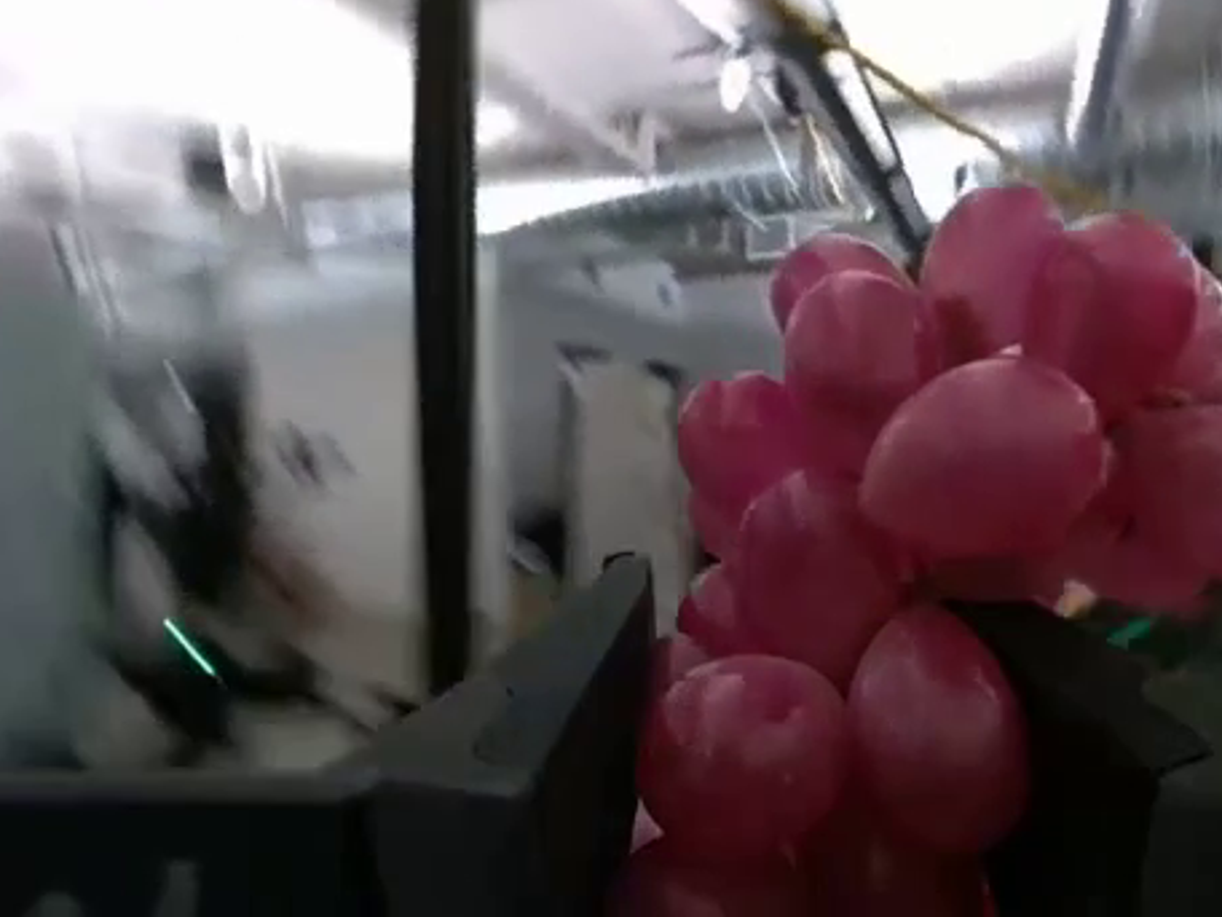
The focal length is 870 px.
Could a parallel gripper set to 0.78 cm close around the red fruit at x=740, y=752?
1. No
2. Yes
1

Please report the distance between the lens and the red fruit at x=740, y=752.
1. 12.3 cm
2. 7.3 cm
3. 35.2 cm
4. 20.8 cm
2

